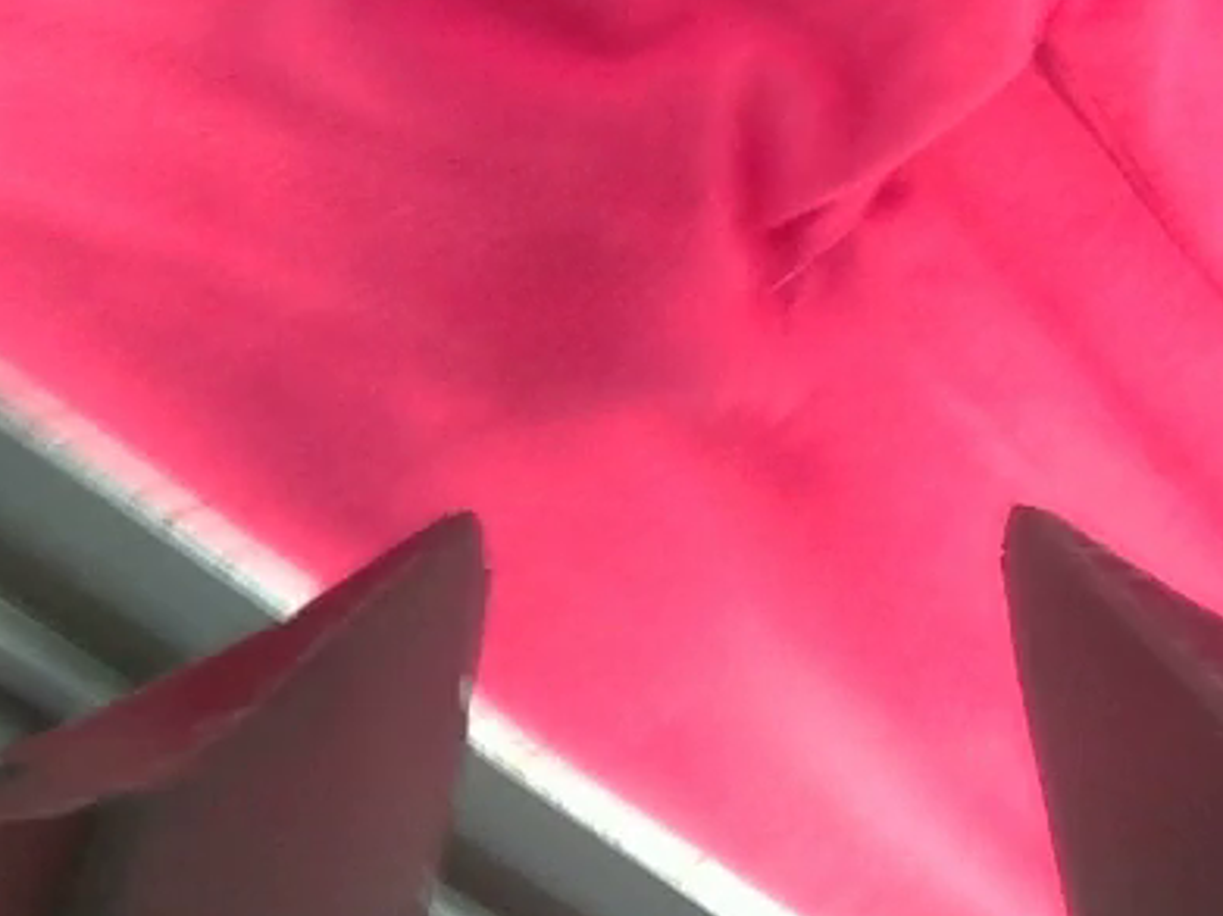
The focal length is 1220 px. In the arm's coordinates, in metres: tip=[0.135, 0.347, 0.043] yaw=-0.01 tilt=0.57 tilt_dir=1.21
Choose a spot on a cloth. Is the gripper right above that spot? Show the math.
Cloth: at (736, 114)
Spot straight below the gripper: (694, 440)
Error right in the image ≈ 0.007 m
Error up in the image ≈ 0.047 m
Image right, in the arm's axes = (cos(yaw), sin(yaw)) = (cos(-0.01), sin(-0.01)) = (1.000, -0.010)
Image up, in the arm's axes = (-sin(yaw), cos(yaw)) = (0.010, 1.000)
Move = error right * image right + error up * image up = 0.007 * (1.000, -0.010) + 0.047 * (0.010, 1.000) = (0.007, 0.047) m
New position = tip + move = (0.135, 0.347) + (0.007, 0.047) = (0.142, 0.394) m
Length of the move = sqrt(0.007^2 + 0.047^2) = 0.048 m
Lined up (within 0.02 m)? 0.048 >= 0.02, so no
